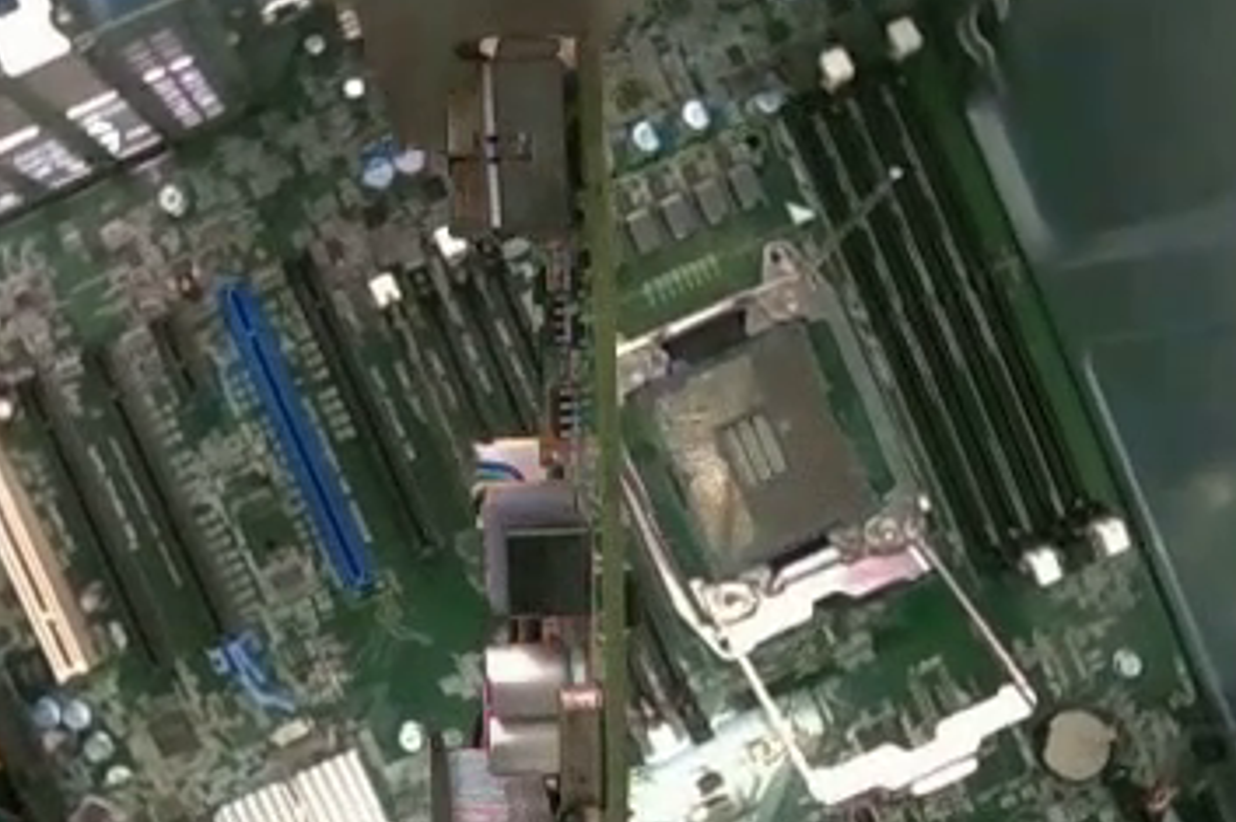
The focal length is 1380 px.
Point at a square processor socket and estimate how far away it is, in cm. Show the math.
Location: (772, 477)
Opposite edges: (718, 357), (799, 551)
Size in the image = √((799 - 718)² + (551 - 357)²) = 210 px
Physical size ≈ 5.9 cm
Distance = focal length × physical size / size in the image = 1380 × 5.9 / 210 = 38.8 cm
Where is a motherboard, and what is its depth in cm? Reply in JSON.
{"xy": [204, 407], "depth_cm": 38.7}
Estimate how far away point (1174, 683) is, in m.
0.392
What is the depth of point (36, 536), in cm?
38.4
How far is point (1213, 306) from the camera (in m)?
0.306
